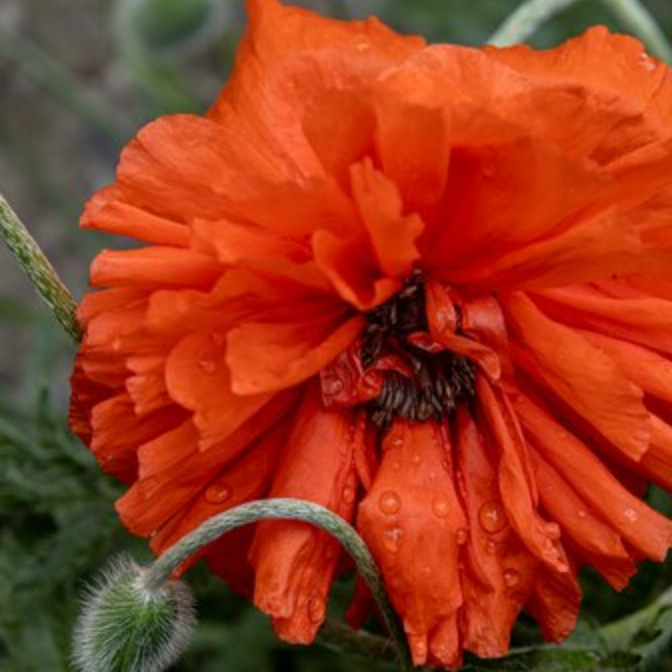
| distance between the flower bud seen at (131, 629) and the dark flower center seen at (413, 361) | 66 mm. |
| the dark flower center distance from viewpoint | 432 mm. |
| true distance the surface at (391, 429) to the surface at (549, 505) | 32 mm. |
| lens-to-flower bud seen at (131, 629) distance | 423 mm. |
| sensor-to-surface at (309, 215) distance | 408 mm. |
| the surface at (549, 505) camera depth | 416 mm. |
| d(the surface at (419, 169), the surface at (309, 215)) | 19 mm. |
